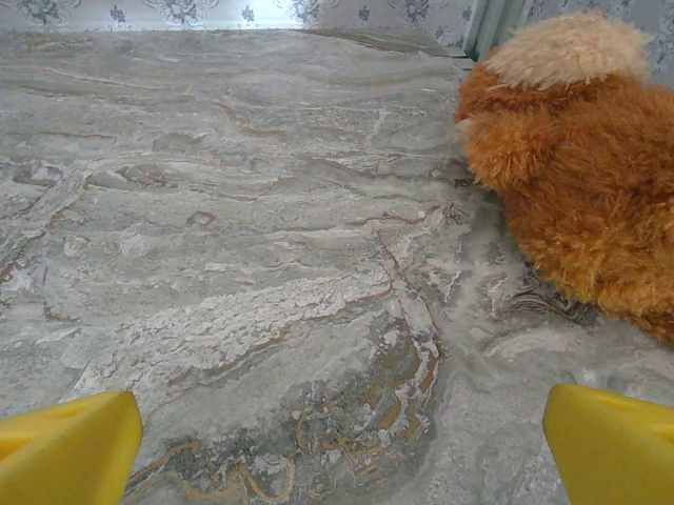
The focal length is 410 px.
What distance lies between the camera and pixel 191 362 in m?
0.17

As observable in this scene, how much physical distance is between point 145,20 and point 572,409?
1.464 feet

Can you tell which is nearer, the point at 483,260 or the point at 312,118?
the point at 483,260

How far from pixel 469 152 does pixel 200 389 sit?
0.16 meters

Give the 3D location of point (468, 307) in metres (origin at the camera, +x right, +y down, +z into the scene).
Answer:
(0.062, 0.026, 0.197)

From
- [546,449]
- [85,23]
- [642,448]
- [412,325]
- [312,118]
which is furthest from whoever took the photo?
[85,23]

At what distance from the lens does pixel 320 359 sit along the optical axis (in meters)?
0.17

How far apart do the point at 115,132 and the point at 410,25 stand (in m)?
0.32

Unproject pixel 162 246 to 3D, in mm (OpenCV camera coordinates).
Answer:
(-90, -3, 209)

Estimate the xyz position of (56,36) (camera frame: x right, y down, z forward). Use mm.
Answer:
(-249, -192, 360)

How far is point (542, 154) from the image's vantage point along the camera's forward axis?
187 mm

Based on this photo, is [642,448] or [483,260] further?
[483,260]

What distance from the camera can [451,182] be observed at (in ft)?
0.86

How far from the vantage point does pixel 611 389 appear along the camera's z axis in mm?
174

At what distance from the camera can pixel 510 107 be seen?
0.21m

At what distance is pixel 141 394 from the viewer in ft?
0.52

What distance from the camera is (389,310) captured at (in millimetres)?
193

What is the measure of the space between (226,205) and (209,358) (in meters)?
0.09

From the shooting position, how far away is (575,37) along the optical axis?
7.79 inches

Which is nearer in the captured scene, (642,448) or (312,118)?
(642,448)

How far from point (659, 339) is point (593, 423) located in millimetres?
153

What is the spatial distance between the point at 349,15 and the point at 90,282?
14.28 inches

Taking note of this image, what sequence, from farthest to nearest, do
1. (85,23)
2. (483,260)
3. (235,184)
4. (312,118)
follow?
1. (85,23)
2. (312,118)
3. (235,184)
4. (483,260)
